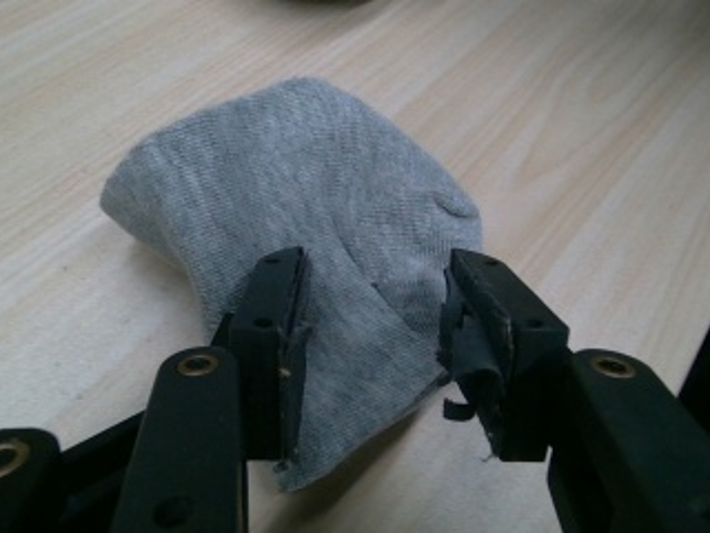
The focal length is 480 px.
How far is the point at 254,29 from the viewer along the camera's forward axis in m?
0.157

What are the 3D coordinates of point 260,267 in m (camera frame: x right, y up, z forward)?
(-0.016, 0.000, 0.082)

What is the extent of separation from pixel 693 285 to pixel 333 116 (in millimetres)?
113

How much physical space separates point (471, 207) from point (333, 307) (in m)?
0.037

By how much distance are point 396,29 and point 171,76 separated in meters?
0.079

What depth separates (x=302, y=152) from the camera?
10.6 centimetres

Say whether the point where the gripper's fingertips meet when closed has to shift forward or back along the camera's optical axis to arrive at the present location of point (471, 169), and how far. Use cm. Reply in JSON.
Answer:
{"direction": "forward", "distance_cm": 3.3}

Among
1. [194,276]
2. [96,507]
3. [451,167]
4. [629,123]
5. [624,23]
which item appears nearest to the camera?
[96,507]

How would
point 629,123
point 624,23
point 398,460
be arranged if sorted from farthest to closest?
point 624,23, point 629,123, point 398,460

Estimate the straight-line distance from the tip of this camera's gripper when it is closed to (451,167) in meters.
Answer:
0.053

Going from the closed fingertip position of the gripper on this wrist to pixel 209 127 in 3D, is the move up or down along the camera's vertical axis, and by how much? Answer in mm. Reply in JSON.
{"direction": "up", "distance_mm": 35}

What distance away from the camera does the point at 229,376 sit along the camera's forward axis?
2.52 inches

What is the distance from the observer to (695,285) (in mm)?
141

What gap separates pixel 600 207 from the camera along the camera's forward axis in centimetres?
14.8

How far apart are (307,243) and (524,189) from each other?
83 mm

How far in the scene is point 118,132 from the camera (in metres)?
0.131

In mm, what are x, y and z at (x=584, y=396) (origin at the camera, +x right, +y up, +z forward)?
(30, -17, 64)

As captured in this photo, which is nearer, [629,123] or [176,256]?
[176,256]

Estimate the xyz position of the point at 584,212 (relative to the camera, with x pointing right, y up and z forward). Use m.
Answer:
(0.068, 0.016, 0.146)

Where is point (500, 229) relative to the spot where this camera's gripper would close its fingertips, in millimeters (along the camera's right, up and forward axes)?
(35, 17, 25)

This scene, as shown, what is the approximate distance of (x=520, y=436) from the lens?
0.075 metres

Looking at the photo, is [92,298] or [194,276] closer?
[194,276]

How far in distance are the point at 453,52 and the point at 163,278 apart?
0.124 metres

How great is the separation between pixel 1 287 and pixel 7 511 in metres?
0.077

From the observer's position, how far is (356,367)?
0.298 ft

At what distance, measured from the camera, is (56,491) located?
2.23 inches

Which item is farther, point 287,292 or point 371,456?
point 371,456
